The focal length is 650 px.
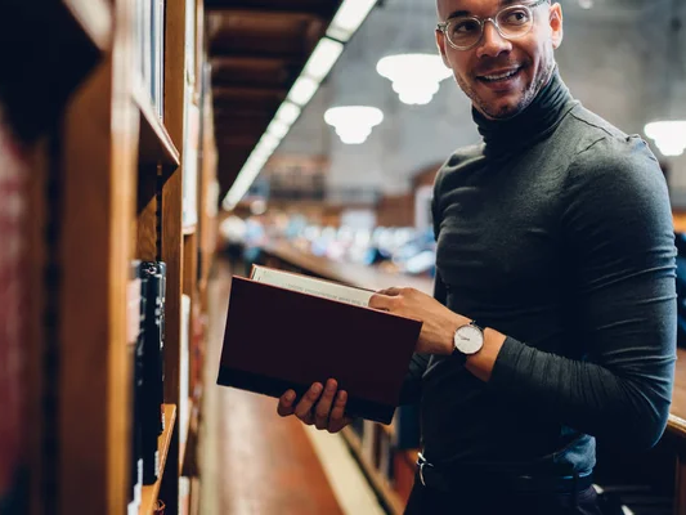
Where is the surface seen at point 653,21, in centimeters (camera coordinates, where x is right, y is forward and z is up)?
(994, 2068, 757)

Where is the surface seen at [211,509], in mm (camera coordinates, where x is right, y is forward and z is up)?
(-599, 2959, -1148)

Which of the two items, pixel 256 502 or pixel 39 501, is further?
pixel 256 502

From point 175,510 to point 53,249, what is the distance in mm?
1022

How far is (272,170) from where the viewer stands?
78.7 feet

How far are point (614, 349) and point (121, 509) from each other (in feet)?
2.29

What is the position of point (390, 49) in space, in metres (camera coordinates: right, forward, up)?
(1.58, 21.40, 6.87)

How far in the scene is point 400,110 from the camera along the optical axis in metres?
22.3

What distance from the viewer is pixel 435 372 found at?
47.5 inches

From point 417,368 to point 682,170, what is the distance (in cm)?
2031

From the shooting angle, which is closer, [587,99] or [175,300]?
[175,300]

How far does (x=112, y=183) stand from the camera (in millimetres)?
474

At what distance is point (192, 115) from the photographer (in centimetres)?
184

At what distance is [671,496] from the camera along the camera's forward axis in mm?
1990

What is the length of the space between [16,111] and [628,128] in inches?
896

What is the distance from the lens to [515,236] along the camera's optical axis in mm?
1058

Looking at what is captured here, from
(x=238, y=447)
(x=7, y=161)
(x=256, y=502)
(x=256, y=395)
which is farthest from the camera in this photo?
(x=256, y=395)

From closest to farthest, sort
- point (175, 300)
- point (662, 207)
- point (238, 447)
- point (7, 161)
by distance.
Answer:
point (7, 161) < point (662, 207) < point (175, 300) < point (238, 447)

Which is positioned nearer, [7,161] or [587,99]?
[7,161]

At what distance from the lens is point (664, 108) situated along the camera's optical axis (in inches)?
783

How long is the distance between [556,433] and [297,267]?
19.3 feet

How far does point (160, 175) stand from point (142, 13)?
45 centimetres

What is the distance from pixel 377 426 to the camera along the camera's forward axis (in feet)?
11.0
